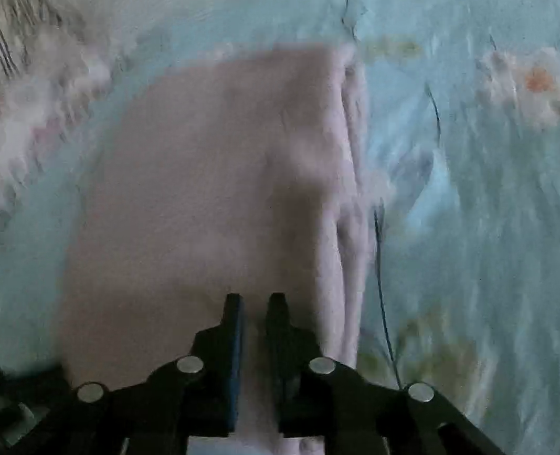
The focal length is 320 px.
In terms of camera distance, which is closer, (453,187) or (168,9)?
(453,187)

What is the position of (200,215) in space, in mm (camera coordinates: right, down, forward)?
(-44, -7, 175)

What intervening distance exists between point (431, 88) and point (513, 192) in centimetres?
11.8

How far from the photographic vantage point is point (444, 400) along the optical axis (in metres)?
0.07

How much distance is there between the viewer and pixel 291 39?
0.33 m

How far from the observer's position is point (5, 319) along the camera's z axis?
28.3 centimetres

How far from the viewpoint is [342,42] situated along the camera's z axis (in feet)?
0.95

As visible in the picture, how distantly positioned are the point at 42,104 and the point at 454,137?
659 millimetres

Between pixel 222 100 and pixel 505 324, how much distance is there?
241 millimetres

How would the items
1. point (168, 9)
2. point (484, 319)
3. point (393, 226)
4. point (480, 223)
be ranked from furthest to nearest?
point (168, 9), point (393, 226), point (480, 223), point (484, 319)

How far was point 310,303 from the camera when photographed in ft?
0.40

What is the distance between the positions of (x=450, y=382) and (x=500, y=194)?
0.358 feet

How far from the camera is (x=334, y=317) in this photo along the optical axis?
4.73 inches

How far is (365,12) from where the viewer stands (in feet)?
0.98

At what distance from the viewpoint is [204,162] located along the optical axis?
200mm

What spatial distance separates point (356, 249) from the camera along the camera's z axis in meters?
0.14

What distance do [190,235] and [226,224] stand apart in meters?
0.02

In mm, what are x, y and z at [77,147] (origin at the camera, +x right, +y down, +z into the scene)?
(-335, -135, 455)

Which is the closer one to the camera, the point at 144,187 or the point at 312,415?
the point at 312,415

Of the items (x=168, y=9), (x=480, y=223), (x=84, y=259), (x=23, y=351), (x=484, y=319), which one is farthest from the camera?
(x=168, y=9)

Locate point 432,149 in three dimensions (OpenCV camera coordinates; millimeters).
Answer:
(104, -52, 199)

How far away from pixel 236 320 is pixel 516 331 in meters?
0.12

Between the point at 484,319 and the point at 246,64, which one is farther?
the point at 246,64
